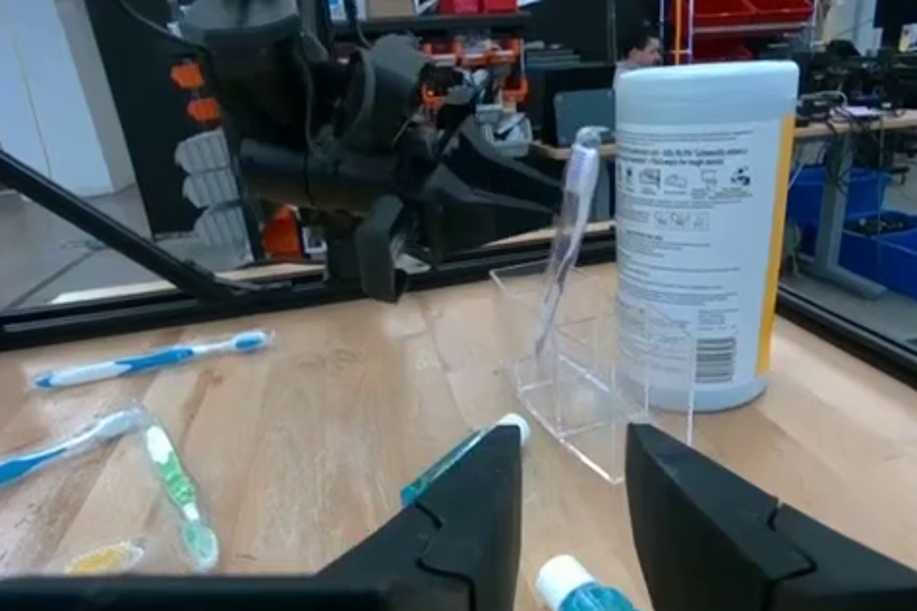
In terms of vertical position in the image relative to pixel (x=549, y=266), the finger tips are further down.
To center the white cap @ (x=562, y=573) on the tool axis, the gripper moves 0.01 metres to the right and 0.14 metres down.
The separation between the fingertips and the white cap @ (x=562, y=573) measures 0.19 metres.
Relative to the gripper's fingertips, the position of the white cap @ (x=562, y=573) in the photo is lower.
